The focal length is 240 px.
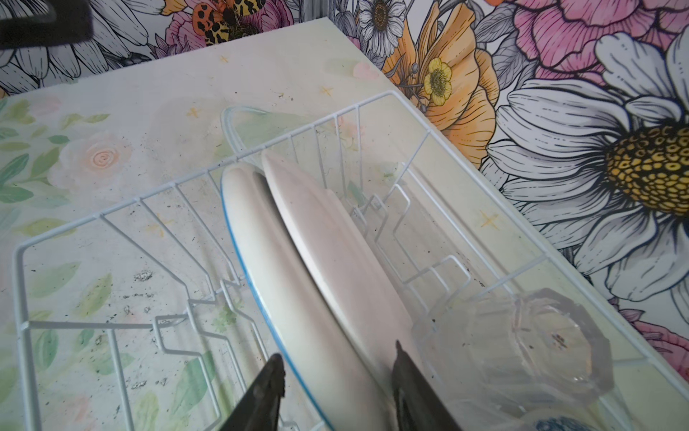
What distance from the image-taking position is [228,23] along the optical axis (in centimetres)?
49.5

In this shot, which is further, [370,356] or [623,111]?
[623,111]

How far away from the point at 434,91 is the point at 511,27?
128 mm

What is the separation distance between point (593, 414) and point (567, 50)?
1.148 ft

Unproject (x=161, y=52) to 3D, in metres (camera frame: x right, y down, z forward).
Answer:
(-0.343, -0.322, 0.471)

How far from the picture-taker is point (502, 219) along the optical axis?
33.6 centimetres

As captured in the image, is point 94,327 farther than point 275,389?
Yes

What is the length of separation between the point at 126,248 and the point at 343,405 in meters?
0.320

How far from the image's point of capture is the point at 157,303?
10.13 inches

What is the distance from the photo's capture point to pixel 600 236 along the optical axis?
0.292 meters

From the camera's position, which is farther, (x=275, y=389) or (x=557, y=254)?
(x=557, y=254)

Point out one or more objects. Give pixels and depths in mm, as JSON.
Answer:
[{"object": "blue-rimmed plate", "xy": [261, 261], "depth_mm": 90}]

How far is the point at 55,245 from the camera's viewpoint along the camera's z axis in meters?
0.276

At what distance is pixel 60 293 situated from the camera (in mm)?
255

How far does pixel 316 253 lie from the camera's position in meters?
0.098

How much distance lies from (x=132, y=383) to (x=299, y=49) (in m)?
0.538

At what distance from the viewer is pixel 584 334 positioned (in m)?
0.164

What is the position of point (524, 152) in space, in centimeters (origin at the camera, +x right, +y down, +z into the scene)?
(25.3, -9.6, 32.6)
